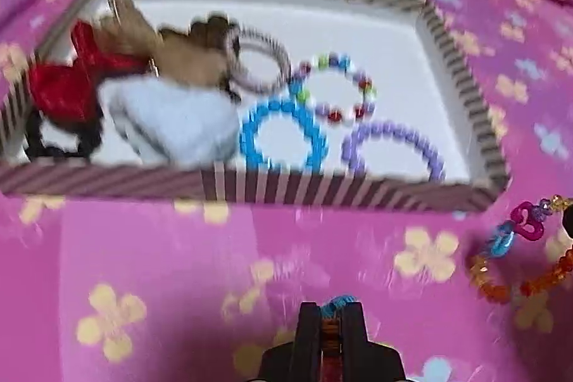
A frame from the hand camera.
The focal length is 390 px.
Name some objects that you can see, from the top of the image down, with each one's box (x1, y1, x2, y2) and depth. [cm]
red scrunchie: [27, 21, 148, 124], 20.0 cm
multicolored beaded bracelet: [224, 25, 291, 95], 29.5 cm
multicolored beaded bracelet: [288, 53, 375, 126], 27.7 cm
blue beaded bracelet: [239, 99, 328, 172], 23.0 cm
black scrunchie: [25, 108, 102, 161], 20.9 cm
purple beaded bracelet: [341, 122, 444, 182], 26.3 cm

